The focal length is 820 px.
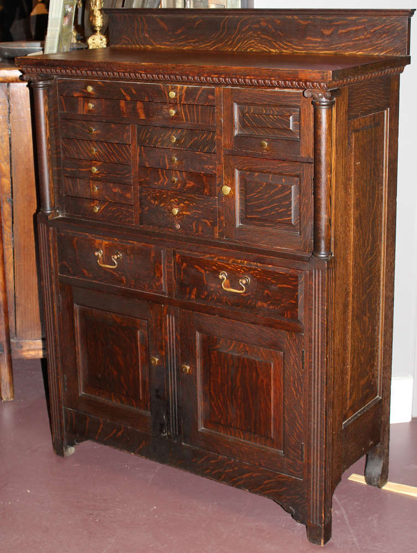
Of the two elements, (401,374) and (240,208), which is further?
(401,374)

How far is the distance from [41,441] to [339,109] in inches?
71.4

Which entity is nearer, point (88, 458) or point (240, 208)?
point (240, 208)

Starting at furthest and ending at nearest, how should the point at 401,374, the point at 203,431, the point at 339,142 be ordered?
the point at 401,374
the point at 203,431
the point at 339,142

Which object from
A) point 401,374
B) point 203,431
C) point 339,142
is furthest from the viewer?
point 401,374

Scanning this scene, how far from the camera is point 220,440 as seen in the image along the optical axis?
8.77ft

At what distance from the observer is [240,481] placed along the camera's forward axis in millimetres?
2657

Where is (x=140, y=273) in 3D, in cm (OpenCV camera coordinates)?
(-23, -1, 271)

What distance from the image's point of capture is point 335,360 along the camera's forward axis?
8.02 ft

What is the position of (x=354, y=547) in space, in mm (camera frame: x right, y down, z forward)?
(452, 840, 2532)

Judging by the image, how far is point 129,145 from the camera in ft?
8.62

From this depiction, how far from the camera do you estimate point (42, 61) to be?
8.77ft

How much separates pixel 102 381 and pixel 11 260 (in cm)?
94

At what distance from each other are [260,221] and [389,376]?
30.6 inches

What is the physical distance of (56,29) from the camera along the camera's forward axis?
9.77ft

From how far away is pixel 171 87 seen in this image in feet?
8.08

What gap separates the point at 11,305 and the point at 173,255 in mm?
1339

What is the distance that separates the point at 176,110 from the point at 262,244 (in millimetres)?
487

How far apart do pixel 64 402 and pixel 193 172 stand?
1088mm

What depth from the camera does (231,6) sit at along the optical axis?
305cm

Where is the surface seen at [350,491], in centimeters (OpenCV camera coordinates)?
(50, 75, 284)

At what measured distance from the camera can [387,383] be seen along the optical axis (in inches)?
109
